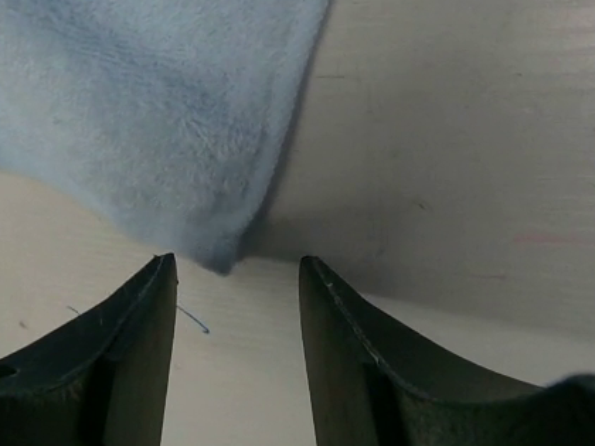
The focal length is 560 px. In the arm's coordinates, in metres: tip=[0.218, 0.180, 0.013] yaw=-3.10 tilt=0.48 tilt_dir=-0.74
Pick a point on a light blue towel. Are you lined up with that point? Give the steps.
Light blue towel: at (91, 24)
Where the gripper would land: (246, 254)
Gap right in the image ≈ -0.039 m
Gap up in the image ≈ 0.061 m
Image right, in the arm's axes = (cos(yaw), sin(yaw)) = (cos(-3.10), sin(-3.10)) = (-0.999, -0.042)
Image up, in the arm's axes = (-sin(yaw), cos(yaw)) = (0.042, -0.999)
Move = gap right · image right + gap up · image up = -0.039 · (-0.999, -0.042) + 0.061 · (0.042, -0.999) = (0.042, -0.059) m
Target = tip + move = (0.218, 0.180) + (0.042, -0.059) = (0.260, 0.121) m
Distance to move = √(0.042² + (-0.059)²) = 0.072 m
Lined up (within 0.02 m)? 0.072 ≥ 0.02, so no
